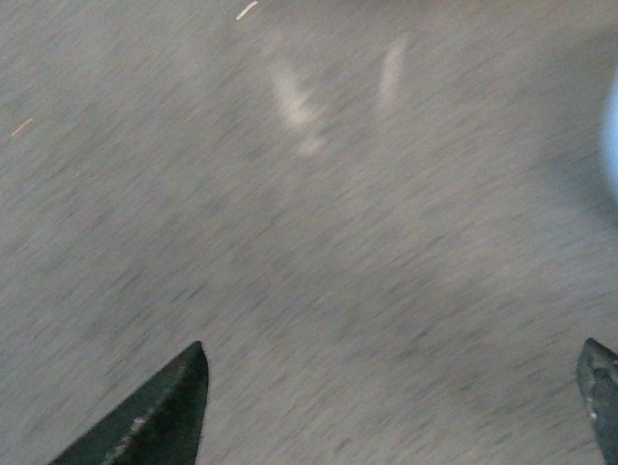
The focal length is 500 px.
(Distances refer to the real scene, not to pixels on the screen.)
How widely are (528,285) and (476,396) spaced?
0.187 feet

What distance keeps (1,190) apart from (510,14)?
300 millimetres

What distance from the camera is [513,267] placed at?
22.6cm

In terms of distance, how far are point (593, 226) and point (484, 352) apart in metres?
0.084

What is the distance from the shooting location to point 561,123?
253mm

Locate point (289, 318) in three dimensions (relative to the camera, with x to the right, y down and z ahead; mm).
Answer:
(-9, 39, 227)

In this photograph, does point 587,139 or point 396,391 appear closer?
point 396,391

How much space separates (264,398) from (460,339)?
0.296 ft

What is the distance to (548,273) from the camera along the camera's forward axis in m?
0.223

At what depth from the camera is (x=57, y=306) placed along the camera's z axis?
0.240 metres

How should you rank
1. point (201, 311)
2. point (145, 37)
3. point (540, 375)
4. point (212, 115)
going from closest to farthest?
point (540, 375), point (201, 311), point (212, 115), point (145, 37)

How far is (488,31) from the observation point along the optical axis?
0.929 ft

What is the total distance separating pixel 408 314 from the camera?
222 mm

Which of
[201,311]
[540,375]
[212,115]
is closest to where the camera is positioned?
[540,375]

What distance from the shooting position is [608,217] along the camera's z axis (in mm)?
230

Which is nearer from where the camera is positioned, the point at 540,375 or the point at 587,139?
the point at 540,375

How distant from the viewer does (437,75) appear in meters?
0.274

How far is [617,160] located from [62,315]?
259mm

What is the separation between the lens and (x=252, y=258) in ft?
0.789

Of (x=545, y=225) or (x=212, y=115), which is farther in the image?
(x=212, y=115)

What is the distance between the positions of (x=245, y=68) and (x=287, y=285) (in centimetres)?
13.3

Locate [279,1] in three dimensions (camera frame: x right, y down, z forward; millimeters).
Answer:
(-18, -140, 307)

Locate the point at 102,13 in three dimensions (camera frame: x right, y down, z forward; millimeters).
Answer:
(-127, -135, 317)
